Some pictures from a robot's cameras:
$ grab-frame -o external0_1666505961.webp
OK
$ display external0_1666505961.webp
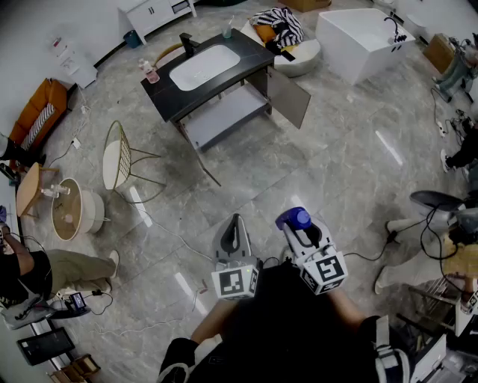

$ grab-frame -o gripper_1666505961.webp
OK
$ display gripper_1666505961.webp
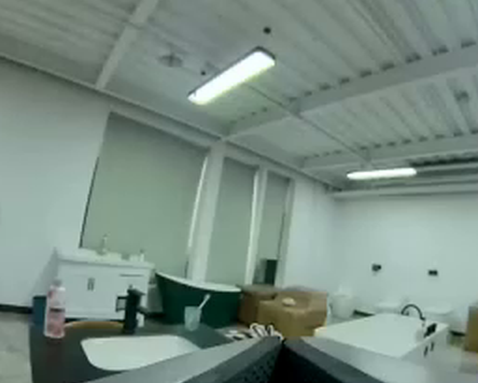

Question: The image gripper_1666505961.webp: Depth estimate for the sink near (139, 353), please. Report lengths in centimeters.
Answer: 92 centimetres.

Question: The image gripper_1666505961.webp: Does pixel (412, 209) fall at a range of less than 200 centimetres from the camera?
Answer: No.

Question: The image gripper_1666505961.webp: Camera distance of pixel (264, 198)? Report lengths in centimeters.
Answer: 490 centimetres.

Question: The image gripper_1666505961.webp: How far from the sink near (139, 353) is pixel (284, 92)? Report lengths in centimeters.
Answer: 282 centimetres.

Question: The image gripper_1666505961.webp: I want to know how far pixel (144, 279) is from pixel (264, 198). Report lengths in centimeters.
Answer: 253 centimetres.

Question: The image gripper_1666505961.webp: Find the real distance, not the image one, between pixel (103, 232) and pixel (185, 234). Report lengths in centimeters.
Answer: 114 centimetres.

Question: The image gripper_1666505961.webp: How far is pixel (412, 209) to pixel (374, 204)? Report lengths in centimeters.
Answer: 76 centimetres.

